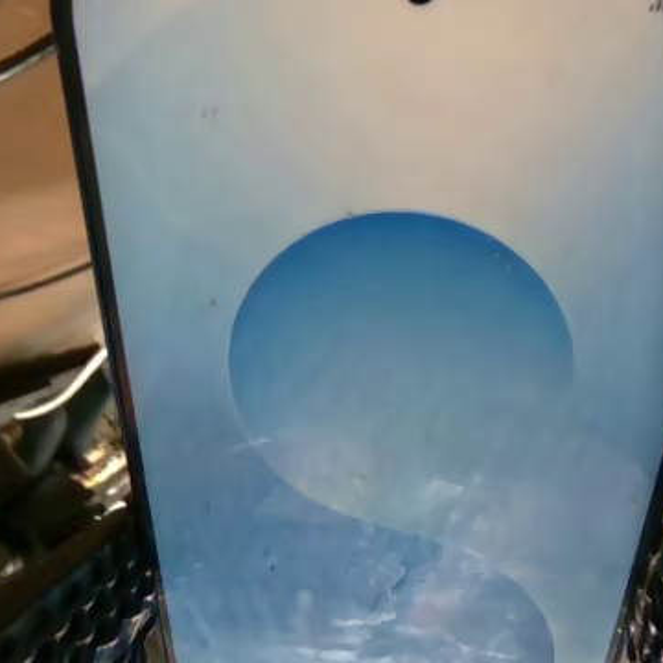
Query: How much space is there between your fingertips and the phone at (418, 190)?
Result: 5.7 centimetres
